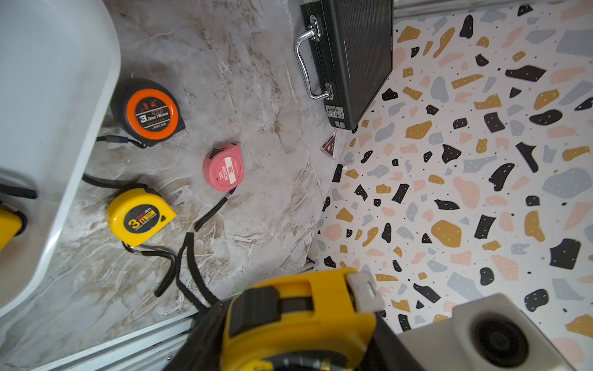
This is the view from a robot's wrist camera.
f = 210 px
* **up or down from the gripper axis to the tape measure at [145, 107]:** up
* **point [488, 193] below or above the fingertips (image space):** above
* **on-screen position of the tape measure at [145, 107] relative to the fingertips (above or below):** above
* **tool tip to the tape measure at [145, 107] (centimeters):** 21.2
